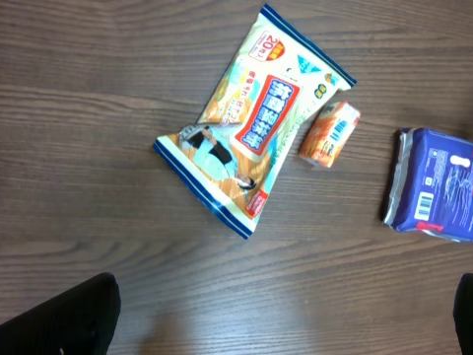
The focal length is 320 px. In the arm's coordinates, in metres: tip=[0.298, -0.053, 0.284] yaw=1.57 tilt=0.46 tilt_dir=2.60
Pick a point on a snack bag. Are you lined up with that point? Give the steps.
Snack bag: pixel (224, 154)
Going straight down, the gripper lands at: (220, 196)
Error right in the image ≈ 0.004 m
Error up in the image ≈ 0.043 m
Image right, in the arm's axes = (cos(yaw), sin(yaw)) = (cos(1.57), sin(1.57)) = (0.001, 1.000)
Image up, in the arm's axes = (-sin(yaw), cos(yaw)) = (-1.000, 0.001)
Move = error right * image right + error up * image up = 0.004 * (0.001, 1.000) + 0.043 * (-1.000, 0.001) = (-0.043, 0.004) m
Target = tip + move = (0.298, -0.053) + (-0.043, 0.004) = (0.255, -0.049) m
Distance to move = sqrt((-0.043)^2 + 0.004^2) = 0.043 m
Lined up (within 0.02 m)? 0.043 >= 0.02, so no
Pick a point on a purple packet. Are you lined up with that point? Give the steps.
Purple packet: pixel (444, 174)
Going straight down, the gripper lands at: (220, 196)
Error right in the image ≈ 0.268 m
Error up in the image ≈ 0.023 m
Image right, in the arm's axes = (cos(yaw), sin(yaw)) = (cos(1.57), sin(1.57)) = (0.001, 1.000)
Image up, in the arm's axes = (-sin(yaw), cos(yaw)) = (-1.000, 0.001)
Move = error right * image right + error up * image up = 0.268 * (0.001, 1.000) + 0.023 * (-1.000, 0.001) = (-0.023, 0.268) m
Target = tip + move = (0.298, -0.053) + (-0.023, 0.268) = (0.275, 0.215) m
Distance to move = sqrt((-0.023)^2 + 0.268^2) = 0.269 m
Lined up (within 0.02 m)? 0.269 >= 0.02, so no
